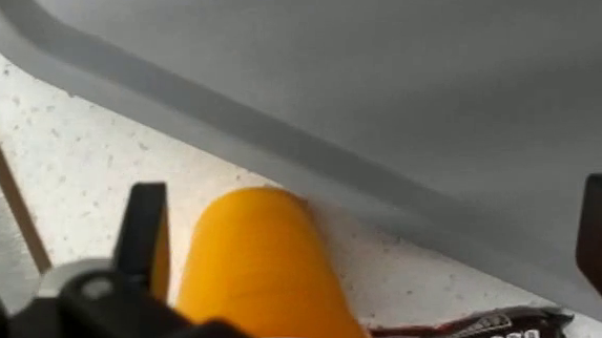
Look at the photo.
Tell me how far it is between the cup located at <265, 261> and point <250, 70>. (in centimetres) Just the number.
8.1
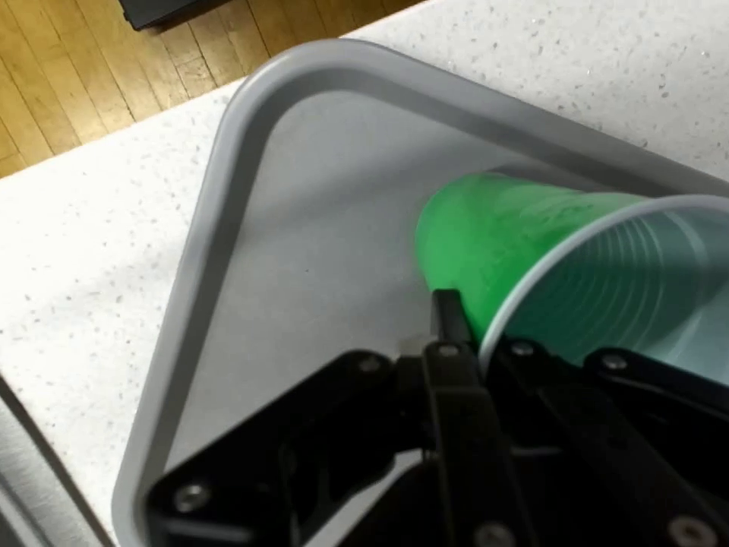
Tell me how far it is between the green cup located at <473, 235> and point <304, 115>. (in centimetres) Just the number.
11.4
